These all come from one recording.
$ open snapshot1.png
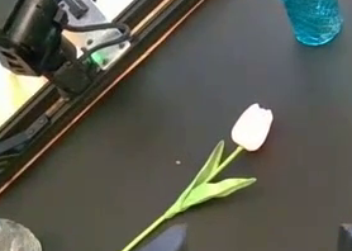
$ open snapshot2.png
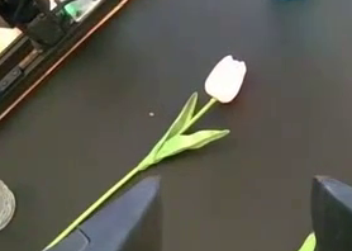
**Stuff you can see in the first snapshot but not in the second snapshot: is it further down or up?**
up

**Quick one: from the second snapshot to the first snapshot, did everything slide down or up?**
down

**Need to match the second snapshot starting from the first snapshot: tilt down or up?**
down

